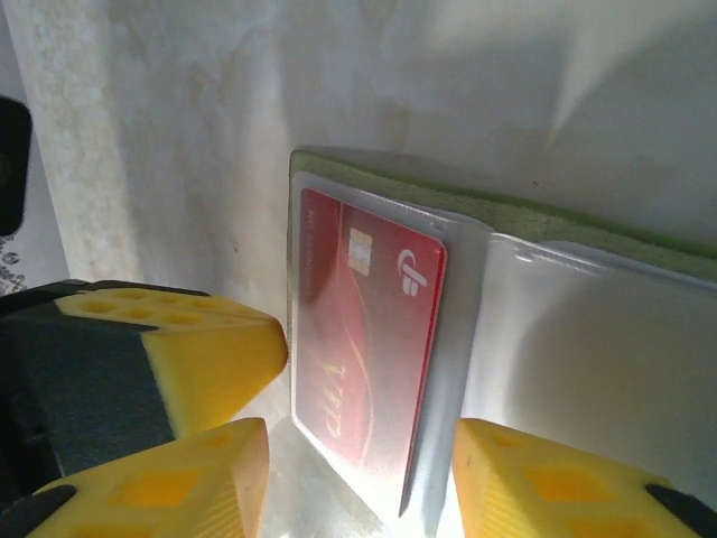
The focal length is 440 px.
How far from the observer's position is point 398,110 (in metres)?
0.108

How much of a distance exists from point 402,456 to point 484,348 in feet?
0.138

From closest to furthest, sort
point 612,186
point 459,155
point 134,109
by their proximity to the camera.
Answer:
point 612,186 → point 459,155 → point 134,109

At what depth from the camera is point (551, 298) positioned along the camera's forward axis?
0.284 ft

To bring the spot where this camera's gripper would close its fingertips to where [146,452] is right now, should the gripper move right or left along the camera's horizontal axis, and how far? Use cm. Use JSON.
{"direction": "left", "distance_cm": 3.7}

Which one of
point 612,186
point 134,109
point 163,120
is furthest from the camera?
point 134,109

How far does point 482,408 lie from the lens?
4.09 inches

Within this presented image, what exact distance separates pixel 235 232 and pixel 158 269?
0.348ft

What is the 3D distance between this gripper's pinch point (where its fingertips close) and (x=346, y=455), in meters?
0.054

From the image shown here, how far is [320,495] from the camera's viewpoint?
182 mm

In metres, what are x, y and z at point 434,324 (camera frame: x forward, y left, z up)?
(0.101, -0.017, -0.012)

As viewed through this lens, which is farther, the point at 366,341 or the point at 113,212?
the point at 113,212

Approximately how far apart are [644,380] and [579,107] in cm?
5.1

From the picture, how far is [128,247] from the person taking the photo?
29.6 centimetres

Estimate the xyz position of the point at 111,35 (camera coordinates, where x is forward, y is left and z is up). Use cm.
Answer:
(23.1, 13.1, 12.7)

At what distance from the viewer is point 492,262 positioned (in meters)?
0.090

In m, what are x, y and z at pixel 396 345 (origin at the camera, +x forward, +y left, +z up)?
(0.111, -0.009, -0.018)

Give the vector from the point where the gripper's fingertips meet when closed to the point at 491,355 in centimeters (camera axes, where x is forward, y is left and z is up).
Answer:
(0.6, -2.9, 1.7)

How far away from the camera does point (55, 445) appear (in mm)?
114

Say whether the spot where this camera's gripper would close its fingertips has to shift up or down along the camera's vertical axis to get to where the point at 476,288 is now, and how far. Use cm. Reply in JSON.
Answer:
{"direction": "up", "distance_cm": 3.2}

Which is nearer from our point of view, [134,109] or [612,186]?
[612,186]

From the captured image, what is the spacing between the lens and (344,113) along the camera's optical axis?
12.2 cm

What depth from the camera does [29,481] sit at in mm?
121

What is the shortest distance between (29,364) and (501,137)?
0.410 feet

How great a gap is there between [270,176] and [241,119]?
2.5 cm

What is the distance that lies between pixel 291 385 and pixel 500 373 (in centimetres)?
8.8

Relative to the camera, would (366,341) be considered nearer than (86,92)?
Yes
